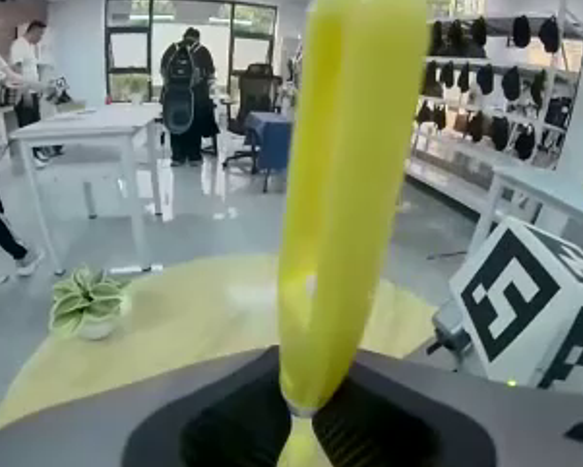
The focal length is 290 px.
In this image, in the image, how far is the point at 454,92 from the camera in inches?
96.92

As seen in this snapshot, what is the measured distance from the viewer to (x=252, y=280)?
44.7 centimetres

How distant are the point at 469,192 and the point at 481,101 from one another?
2.980ft

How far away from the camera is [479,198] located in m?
2.565

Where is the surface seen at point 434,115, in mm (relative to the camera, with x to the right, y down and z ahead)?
(1506, -1215, 2720)

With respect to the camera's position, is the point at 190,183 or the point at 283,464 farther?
the point at 190,183

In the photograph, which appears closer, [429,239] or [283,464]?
[283,464]

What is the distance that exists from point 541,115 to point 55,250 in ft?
10.748

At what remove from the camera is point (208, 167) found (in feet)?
10.186

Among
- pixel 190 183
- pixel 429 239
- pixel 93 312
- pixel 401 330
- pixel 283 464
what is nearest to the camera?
pixel 283 464

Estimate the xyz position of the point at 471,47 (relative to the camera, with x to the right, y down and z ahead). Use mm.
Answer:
(1682, -1689, 2131)

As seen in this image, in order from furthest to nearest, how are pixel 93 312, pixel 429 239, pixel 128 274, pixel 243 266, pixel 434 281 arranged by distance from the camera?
pixel 429 239 > pixel 434 281 > pixel 128 274 > pixel 243 266 > pixel 93 312

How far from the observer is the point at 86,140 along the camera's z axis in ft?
3.565

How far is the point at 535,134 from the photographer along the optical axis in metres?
1.780

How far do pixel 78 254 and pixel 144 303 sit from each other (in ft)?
5.149

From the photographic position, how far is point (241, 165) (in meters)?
3.248

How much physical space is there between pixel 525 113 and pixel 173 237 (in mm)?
2828

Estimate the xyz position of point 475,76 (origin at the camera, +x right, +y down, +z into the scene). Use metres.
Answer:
(1.692, -1.402, 2.180)

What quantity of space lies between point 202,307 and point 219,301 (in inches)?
1.02

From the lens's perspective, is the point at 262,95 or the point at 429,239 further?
the point at 262,95

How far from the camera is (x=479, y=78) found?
212.9 centimetres

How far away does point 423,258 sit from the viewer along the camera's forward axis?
1.936m

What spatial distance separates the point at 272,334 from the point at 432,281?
5.373 feet
